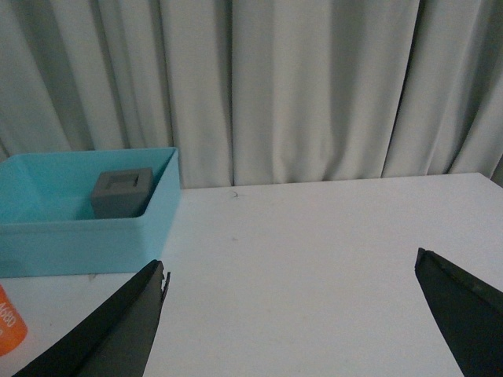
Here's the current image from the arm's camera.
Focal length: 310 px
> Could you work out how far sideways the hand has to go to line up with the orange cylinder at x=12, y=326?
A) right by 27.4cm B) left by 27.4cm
B
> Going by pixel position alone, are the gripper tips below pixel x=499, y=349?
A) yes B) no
B
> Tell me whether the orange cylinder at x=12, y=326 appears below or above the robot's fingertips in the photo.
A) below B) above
A
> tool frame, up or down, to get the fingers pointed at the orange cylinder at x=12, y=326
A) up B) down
B
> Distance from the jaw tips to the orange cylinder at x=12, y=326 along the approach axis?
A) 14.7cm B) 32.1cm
A
